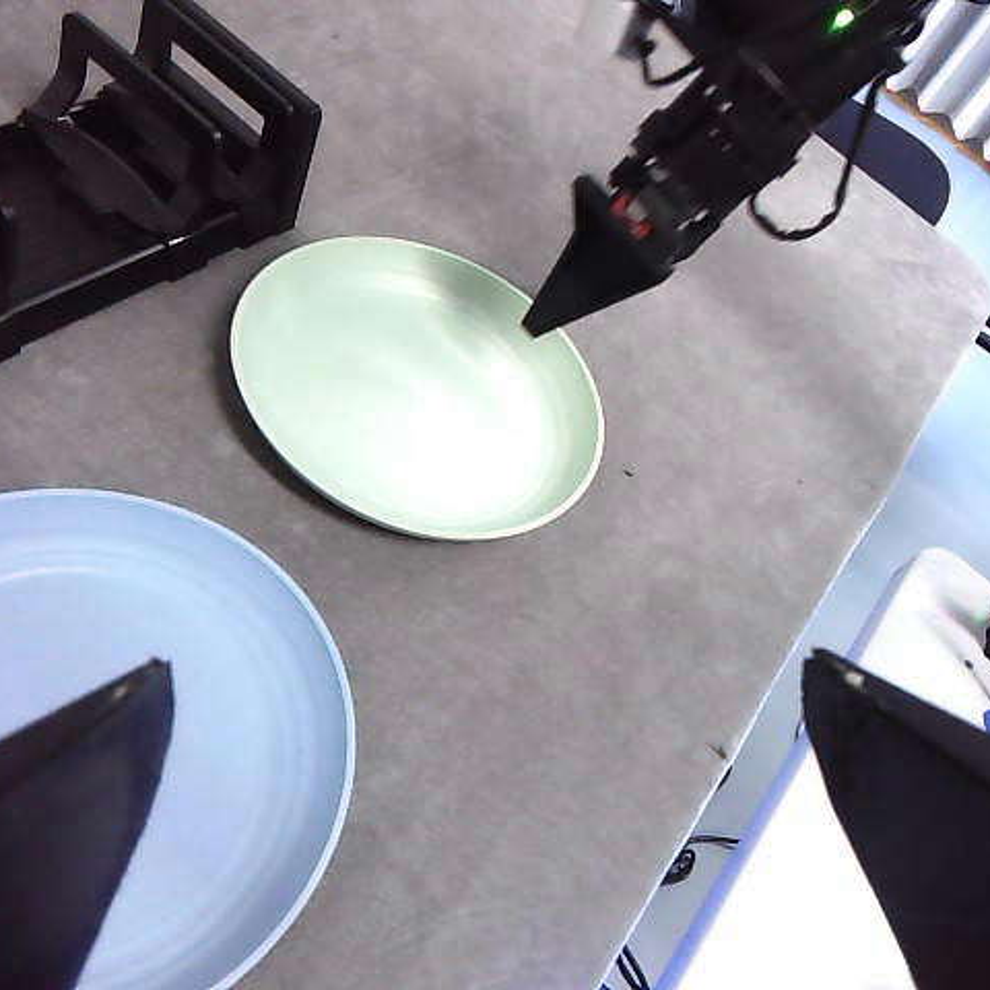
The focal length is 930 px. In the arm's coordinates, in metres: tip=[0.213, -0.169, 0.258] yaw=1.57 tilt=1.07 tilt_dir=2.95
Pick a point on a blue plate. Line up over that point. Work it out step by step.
Blue plate: pixel (64, 683)
Spot straight below the gripper: below the picture
Error right in the picture ≈ -0.088 m
Error up in the picture ≈ 0.103 m
Picture right, in the arm's axes = (cos(yaw), sin(yaw)) = (cos(1.57), sin(1.57)) = (0.001, 1.000)
Picture up, in the arm's axes = (-sin(yaw), cos(yaw)) = (-1.000, 0.001)
Move = error right × picture right + error up × picture up = -0.088 × (0.001, 1.000) + 0.103 × (-1.000, 0.001) = (-0.103, -0.088) m
Goal = tip + move = (0.213, -0.169) + (-0.103, -0.088) = (0.110, -0.257) m
Length of the move = √((-0.103)² + (-0.088)²) = 0.135 m
Lined up already (within 0.02 m)? 0.135 ≥ 0.02, so no
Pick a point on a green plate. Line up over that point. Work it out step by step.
Green plate: pixel (415, 380)
Spot straight below the gripper: below the picture
Error right in the picture ≈ 0.036 m
Error up in the picture ≈ 0.304 m
Picture right, in the arm's axes = (cos(yaw), sin(yaw)) = (cos(1.57), sin(1.57)) = (0.001, 1.000)
Picture up, in the arm's axes = (-sin(yaw), cos(yaw)) = (-1.000, 0.001)
Move = error right × picture right + error up × picture up = 0.036 × (0.001, 1.000) + 0.304 × (-1.000, 0.001) = (-0.304, 0.036) m
Goal = tip + move = (0.213, -0.169) + (-0.304, 0.036) = (-0.091, -0.133) m
Length of the move = √((-0.304)² + 0.036²) = 0.306 m
Lined up already (within 0.02 m)? 0.306 ≥ 0.02, so no
